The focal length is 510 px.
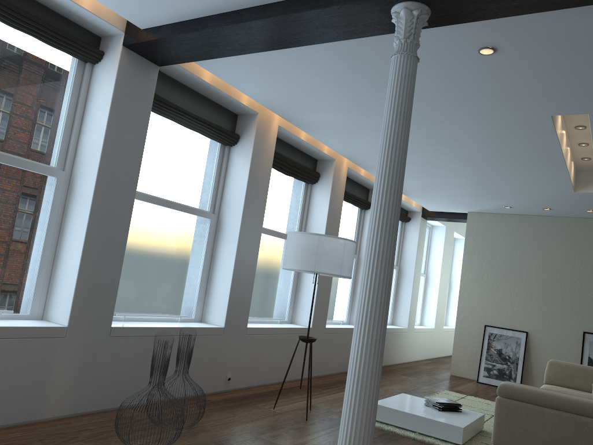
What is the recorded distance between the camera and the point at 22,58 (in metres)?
3.79

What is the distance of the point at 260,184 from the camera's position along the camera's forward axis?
573 cm

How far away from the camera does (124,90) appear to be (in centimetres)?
412

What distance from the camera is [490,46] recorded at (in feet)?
11.3

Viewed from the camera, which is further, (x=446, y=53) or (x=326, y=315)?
(x=326, y=315)

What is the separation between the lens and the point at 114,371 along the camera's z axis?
4210 mm

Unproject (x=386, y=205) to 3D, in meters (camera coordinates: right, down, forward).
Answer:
(0.49, -0.09, 2.79)

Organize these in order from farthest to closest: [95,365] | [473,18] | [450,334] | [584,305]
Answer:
1. [450,334]
2. [584,305]
3. [95,365]
4. [473,18]

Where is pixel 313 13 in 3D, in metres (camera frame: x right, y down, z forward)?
(0.11, -1.29, 3.16)

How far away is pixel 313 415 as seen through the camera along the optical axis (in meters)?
5.01

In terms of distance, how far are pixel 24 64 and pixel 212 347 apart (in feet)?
10.0

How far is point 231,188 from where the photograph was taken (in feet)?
18.5

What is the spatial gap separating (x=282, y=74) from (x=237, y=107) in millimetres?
1187

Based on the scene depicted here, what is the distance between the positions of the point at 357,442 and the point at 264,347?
3.44m

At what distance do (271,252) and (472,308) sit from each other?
4.53 metres

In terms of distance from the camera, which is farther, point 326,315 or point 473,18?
point 326,315

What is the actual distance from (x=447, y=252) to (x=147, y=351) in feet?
29.5

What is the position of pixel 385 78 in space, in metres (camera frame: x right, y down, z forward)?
(0.73, -1.18, 4.22)

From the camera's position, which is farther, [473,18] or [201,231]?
[201,231]

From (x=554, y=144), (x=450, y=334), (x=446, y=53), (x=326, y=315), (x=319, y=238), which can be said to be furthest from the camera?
(x=450, y=334)

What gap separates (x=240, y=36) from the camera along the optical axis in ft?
11.9

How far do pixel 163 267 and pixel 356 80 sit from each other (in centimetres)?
254

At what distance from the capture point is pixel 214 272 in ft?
18.2
